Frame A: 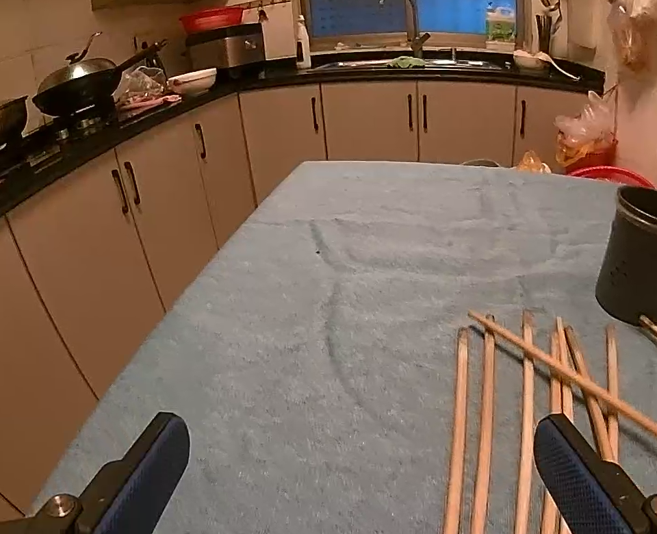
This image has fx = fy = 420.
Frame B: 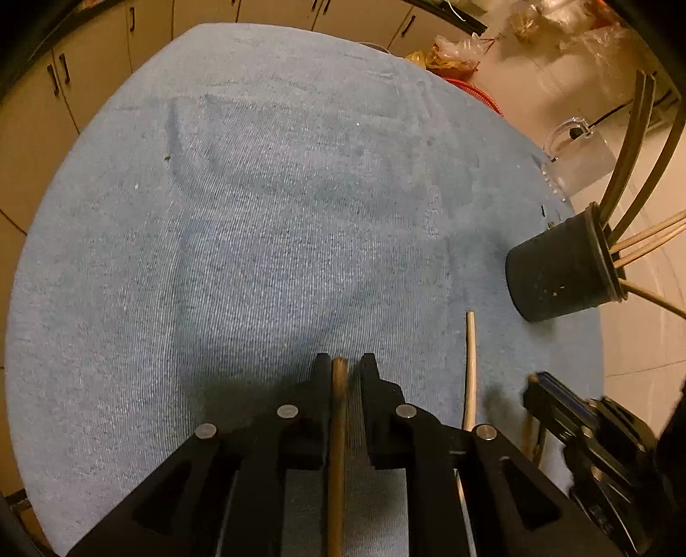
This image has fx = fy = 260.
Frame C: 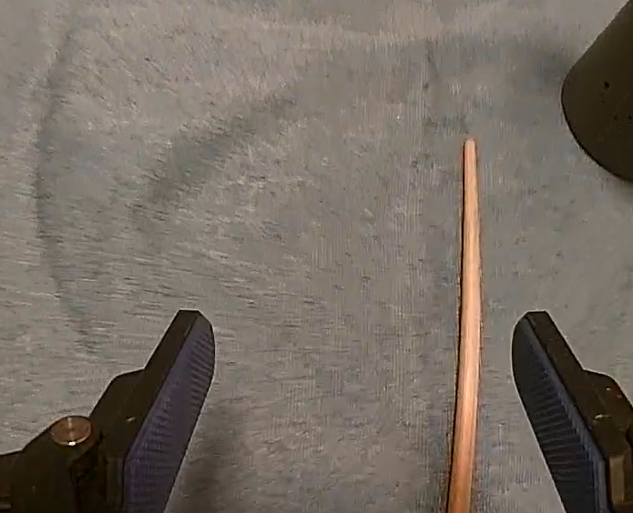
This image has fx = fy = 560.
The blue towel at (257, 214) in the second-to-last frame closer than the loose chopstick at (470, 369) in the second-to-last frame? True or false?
true
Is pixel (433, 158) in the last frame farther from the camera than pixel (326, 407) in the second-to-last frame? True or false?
true
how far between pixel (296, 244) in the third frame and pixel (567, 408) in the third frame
13.3 centimetres
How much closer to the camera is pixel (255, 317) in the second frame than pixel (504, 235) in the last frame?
10.1 centimetres
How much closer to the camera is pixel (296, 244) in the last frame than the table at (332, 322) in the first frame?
12.4 centimetres
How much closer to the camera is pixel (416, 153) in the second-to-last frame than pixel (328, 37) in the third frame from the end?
180.9 centimetres
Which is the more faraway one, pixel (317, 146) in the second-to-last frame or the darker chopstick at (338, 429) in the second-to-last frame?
pixel (317, 146) in the second-to-last frame
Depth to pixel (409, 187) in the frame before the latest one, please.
17.8 centimetres
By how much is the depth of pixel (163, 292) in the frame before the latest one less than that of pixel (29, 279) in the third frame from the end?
65.6 centimetres
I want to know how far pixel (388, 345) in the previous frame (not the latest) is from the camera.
14.1 centimetres
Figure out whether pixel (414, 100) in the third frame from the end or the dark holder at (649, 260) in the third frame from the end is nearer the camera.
the dark holder at (649, 260) in the third frame from the end
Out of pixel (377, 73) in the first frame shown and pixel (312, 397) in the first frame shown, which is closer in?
pixel (312, 397) in the first frame shown
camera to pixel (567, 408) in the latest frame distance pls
8.6 centimetres
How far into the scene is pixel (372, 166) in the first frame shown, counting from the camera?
63.6 centimetres
